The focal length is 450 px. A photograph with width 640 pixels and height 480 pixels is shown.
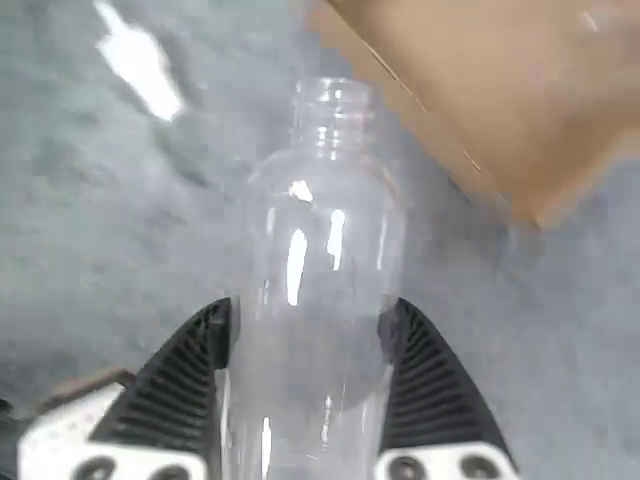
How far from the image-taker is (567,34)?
260 mm

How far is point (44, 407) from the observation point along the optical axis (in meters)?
0.259

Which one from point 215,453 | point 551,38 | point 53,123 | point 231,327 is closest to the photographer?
point 215,453

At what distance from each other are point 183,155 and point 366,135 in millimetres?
99

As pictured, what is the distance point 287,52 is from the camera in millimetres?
235

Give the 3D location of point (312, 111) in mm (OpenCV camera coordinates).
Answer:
(-9, -69, 241)

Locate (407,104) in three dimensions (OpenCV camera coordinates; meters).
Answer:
(0.041, -0.072, 0.237)

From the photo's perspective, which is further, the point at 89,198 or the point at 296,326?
the point at 89,198

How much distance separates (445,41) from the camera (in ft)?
0.838

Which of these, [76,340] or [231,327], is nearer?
[231,327]

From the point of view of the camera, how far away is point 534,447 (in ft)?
1.026

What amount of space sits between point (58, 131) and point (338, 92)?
0.144m

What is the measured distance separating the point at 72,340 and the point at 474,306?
23.6 centimetres

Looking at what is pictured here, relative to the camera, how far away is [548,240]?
27.6 centimetres

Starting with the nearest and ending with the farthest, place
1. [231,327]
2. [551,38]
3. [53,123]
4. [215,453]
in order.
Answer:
[215,453] → [231,327] → [53,123] → [551,38]

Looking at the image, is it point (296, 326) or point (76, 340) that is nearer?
point (296, 326)

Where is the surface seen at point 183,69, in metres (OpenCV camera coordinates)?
(-0.074, -0.087, 0.231)

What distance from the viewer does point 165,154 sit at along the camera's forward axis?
0.238 metres

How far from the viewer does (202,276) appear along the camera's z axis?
0.840 feet

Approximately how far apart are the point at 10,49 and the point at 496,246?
0.911 ft

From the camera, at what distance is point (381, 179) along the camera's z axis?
0.253 metres

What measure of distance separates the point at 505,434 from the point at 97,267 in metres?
0.278

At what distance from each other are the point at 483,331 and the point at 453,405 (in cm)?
21.1
